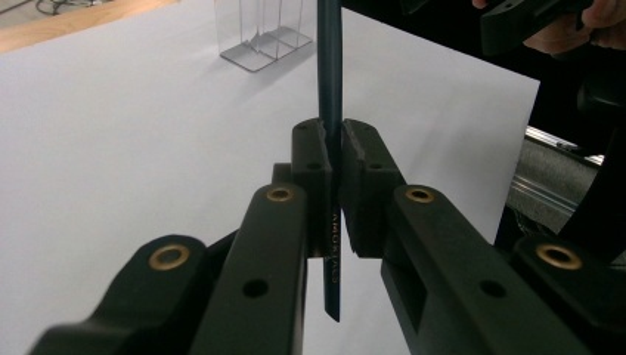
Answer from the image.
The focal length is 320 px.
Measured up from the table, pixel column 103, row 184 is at 0.0 inches.
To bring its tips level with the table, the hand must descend 5.1 inches.
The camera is 8.1 inches above the table.
